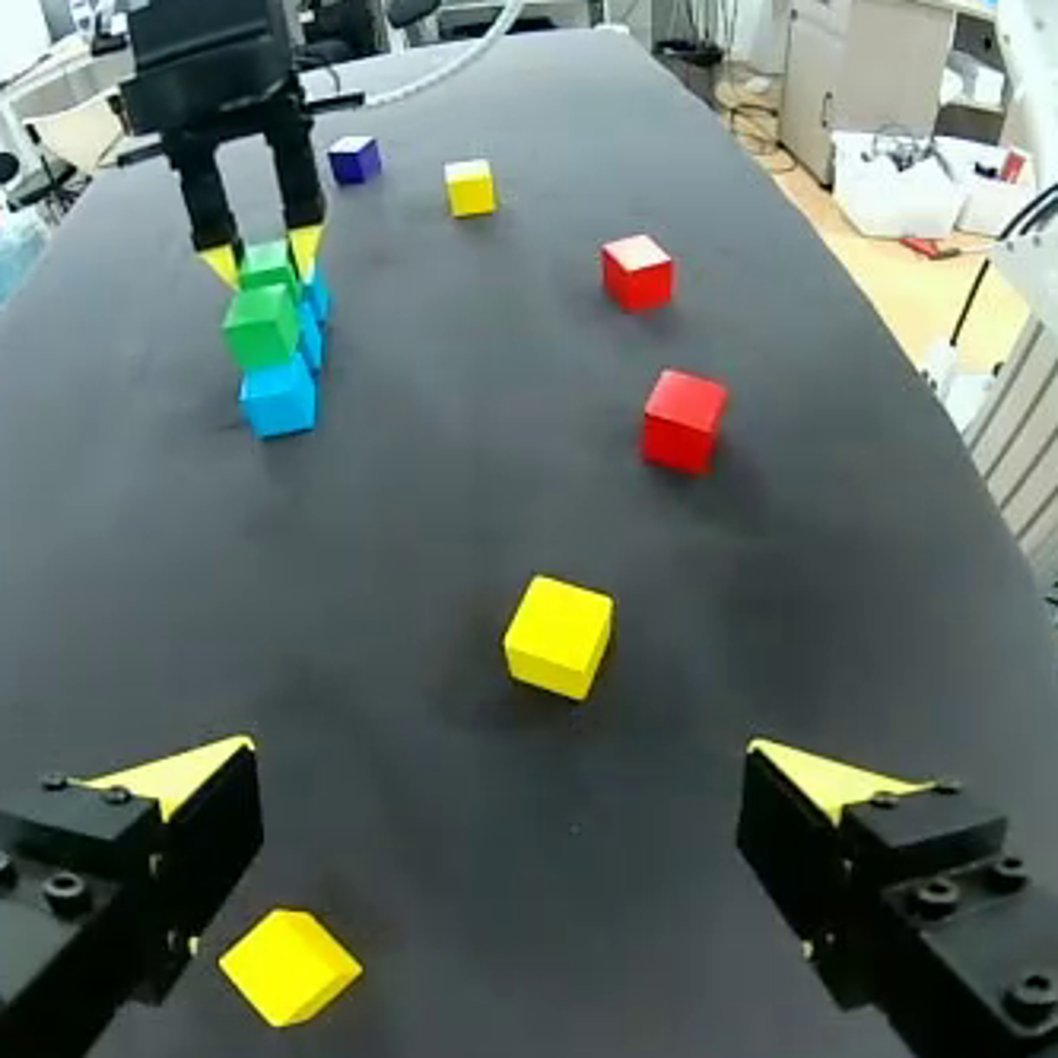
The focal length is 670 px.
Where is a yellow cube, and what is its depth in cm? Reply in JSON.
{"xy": [554, 643], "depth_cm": 22.7}
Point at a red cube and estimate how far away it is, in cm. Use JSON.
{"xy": [681, 414], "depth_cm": 28.0}
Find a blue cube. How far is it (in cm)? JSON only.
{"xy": [281, 395], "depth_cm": 31.8}
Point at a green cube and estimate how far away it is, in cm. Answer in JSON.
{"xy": [258, 325], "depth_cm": 30.5}
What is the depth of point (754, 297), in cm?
36.7
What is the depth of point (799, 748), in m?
0.222
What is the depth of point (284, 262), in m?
0.335
